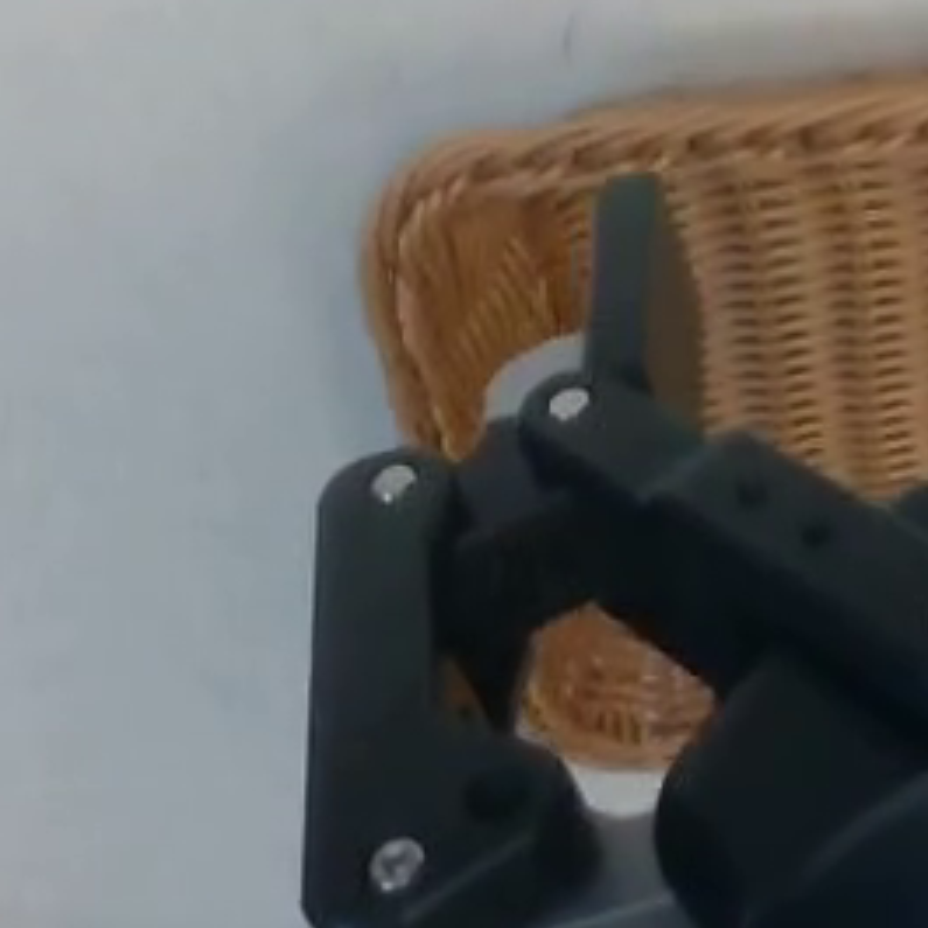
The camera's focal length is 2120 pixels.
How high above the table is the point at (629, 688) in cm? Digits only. 5.0
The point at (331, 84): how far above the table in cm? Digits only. 0.0
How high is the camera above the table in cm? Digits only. 44.4
